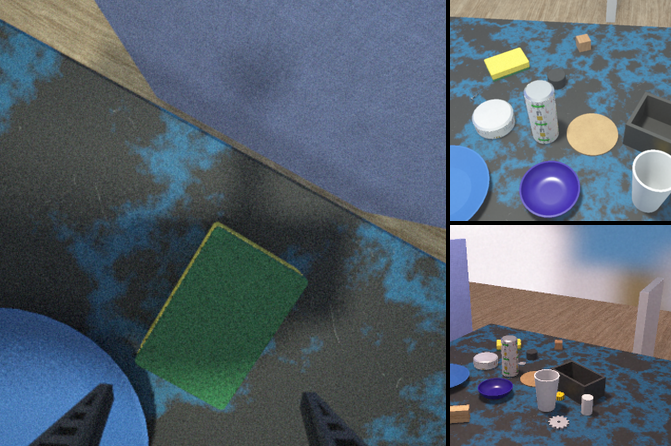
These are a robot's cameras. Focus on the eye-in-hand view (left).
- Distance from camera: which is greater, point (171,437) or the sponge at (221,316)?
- Point (171,437)
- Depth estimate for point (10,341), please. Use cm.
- 20.9 cm
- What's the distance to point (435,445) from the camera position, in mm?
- 239 mm
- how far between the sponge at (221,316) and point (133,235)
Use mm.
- 74 mm
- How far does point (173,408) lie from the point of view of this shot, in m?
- 0.228 m
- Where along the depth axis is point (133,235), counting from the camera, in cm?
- 21.2 cm
